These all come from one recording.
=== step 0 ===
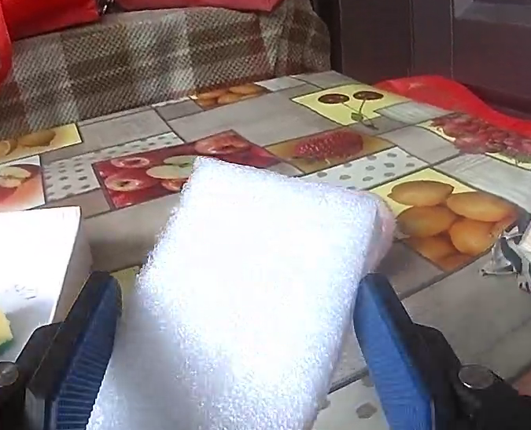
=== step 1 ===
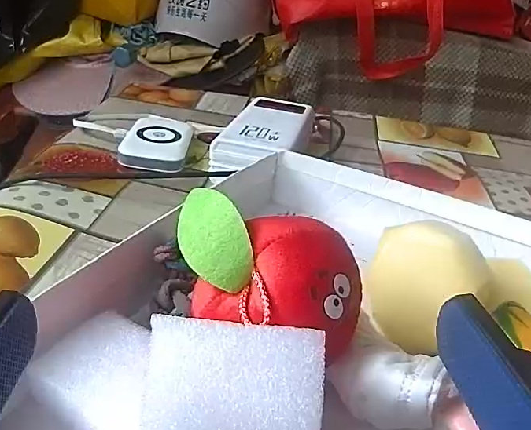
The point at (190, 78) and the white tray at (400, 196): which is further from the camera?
the point at (190, 78)

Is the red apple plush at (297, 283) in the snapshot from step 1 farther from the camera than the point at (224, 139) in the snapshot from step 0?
no

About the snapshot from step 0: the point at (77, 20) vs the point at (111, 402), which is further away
the point at (77, 20)

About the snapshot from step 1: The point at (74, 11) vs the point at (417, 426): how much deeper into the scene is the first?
about 24.4 inches

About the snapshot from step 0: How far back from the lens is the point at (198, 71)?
about 29.4 inches

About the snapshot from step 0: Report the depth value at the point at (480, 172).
about 15.6 inches

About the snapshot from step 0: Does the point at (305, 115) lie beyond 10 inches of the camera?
yes

